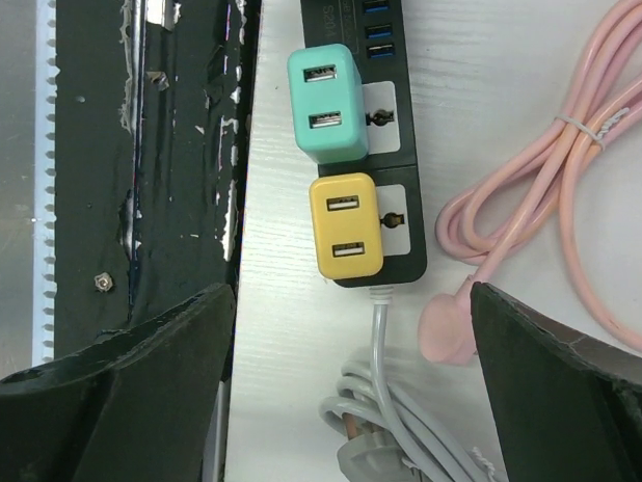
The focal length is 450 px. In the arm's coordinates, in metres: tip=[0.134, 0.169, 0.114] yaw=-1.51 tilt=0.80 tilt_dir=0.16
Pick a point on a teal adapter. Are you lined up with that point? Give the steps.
Teal adapter: pixel (324, 73)
Going straight down, the gripper lands at: (356, 277)
Offset right in the picture ≈ -0.013 m
Offset up in the picture ≈ 0.079 m
Picture right, in the arm's axes = (cos(yaw), sin(yaw)) = (cos(-1.51), sin(-1.51)) = (0.061, -0.998)
Picture up, in the arm's axes = (-sin(yaw), cos(yaw)) = (0.998, 0.061)
Move = offset right * picture right + offset up * picture up = -0.013 * (0.061, -0.998) + 0.079 * (0.998, 0.061) = (0.078, 0.018) m
New position = tip + move = (0.134, 0.169) + (0.078, 0.018) = (0.212, 0.187) m
Length of the move = sqrt(0.078^2 + 0.018^2) = 0.080 m
Lined up (within 0.02 m)? 0.080 >= 0.02, so no
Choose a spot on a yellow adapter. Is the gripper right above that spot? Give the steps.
Yellow adapter: pixel (345, 213)
Going straight down, the gripper lands at: (356, 277)
Offset right in the picture ≈ -0.004 m
Offset up in the picture ≈ 0.025 m
Picture right, in the arm's axes = (cos(yaw), sin(yaw)) = (cos(-1.51), sin(-1.51)) = (0.061, -0.998)
Picture up, in the arm's axes = (-sin(yaw), cos(yaw)) = (0.998, 0.061)
Move = offset right * picture right + offset up * picture up = -0.004 * (0.061, -0.998) + 0.025 * (0.998, 0.061) = (0.025, 0.006) m
New position = tip + move = (0.134, 0.169) + (0.025, 0.006) = (0.159, 0.175) m
Length of the move = sqrt(0.025^2 + 0.006^2) = 0.026 m
Lined up (within 0.02 m)? 0.026 >= 0.02, so no
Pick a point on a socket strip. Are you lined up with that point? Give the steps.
Socket strip: pixel (351, 18)
Going straight down, the gripper lands at: (356, 277)
Offset right in the picture ≈ -0.007 m
Offset up in the picture ≈ 0.117 m
Picture right, in the arm's axes = (cos(yaw), sin(yaw)) = (cos(-1.51), sin(-1.51)) = (0.061, -0.998)
Picture up, in the arm's axes = (-sin(yaw), cos(yaw)) = (0.998, 0.061)
Move = offset right * picture right + offset up * picture up = -0.007 * (0.061, -0.998) + 0.117 * (0.998, 0.061) = (0.116, 0.014) m
New position = tip + move = (0.134, 0.169) + (0.116, 0.014) = (0.250, 0.183) m
Length of the move = sqrt(0.116^2 + 0.014^2) = 0.117 m
Lined up (within 0.02 m)? 0.117 >= 0.02, so no
